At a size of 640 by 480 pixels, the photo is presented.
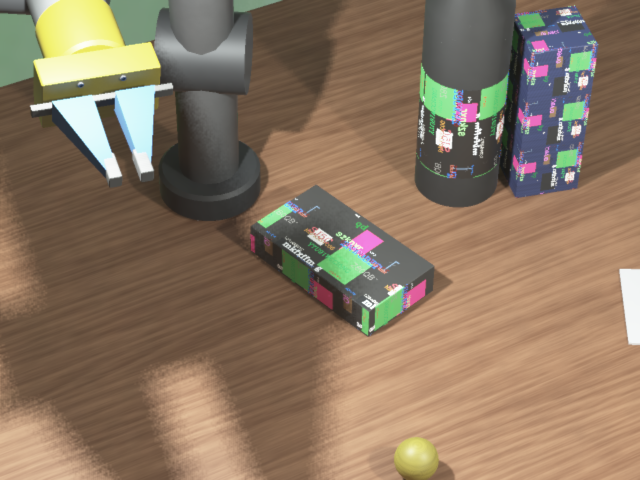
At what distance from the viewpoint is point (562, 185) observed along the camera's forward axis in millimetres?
1865

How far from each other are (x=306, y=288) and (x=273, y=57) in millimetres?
384

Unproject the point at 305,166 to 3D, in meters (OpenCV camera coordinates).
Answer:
(-0.016, -0.079, 1.897)

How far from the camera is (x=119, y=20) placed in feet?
11.810

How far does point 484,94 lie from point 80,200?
43.8 cm

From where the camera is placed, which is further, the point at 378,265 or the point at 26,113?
the point at 26,113

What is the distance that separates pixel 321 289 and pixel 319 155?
0.225m

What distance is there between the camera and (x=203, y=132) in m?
1.774

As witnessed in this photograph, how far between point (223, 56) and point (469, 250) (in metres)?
0.324

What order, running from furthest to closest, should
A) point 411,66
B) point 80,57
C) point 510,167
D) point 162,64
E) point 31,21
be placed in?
point 31,21
point 411,66
point 510,167
point 162,64
point 80,57

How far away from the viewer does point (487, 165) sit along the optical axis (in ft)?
5.986

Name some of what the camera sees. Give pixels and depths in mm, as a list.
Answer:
- box (547, 101): 1779 mm

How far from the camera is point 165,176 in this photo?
182.9cm

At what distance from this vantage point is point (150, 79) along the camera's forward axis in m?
1.393

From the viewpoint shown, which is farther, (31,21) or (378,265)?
(31,21)

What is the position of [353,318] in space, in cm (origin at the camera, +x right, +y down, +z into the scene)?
(3.2, 7.6, 171.6)

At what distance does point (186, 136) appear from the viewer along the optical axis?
178.8cm

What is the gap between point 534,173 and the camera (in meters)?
1.844
